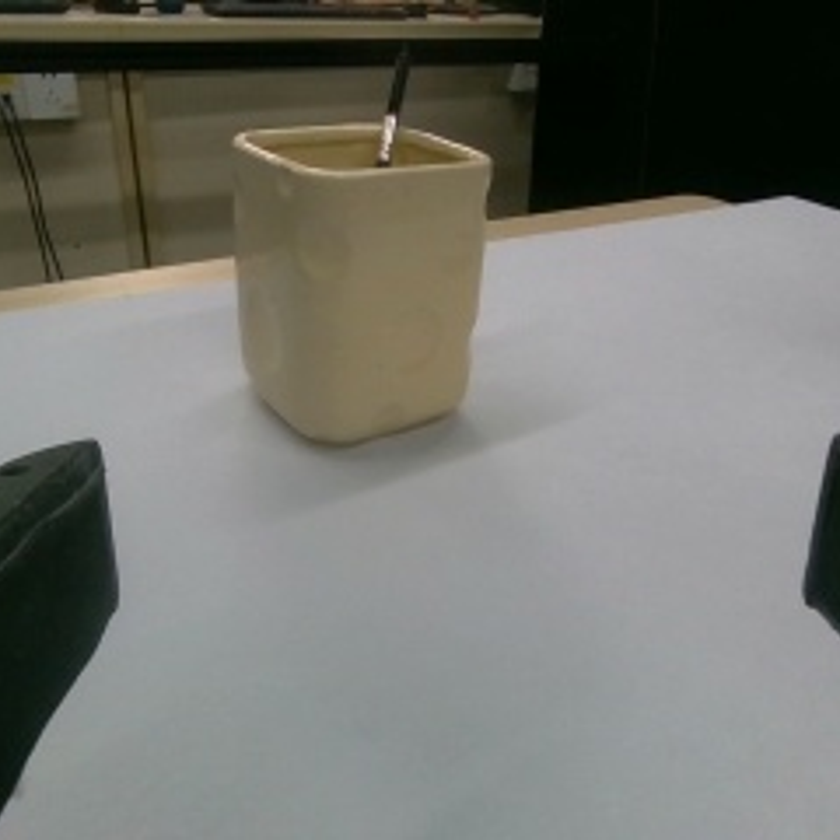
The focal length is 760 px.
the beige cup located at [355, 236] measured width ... 3.7 inches.
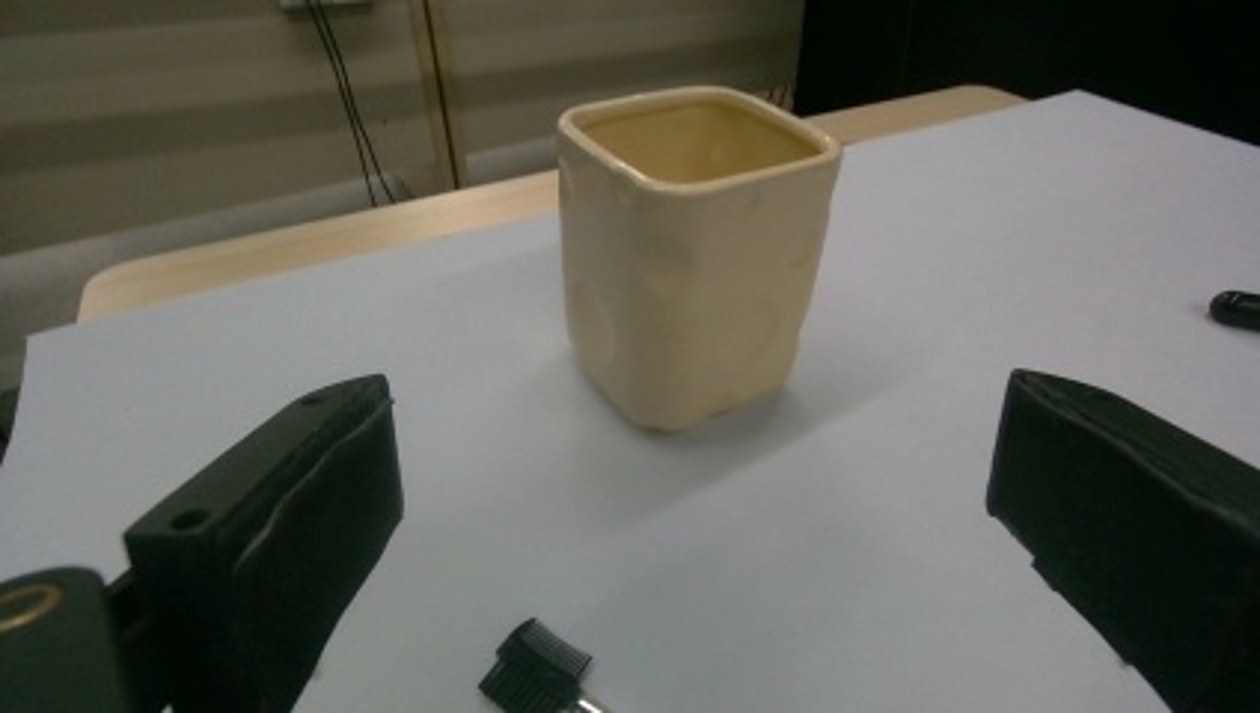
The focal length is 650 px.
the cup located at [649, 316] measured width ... 3.8 inches.
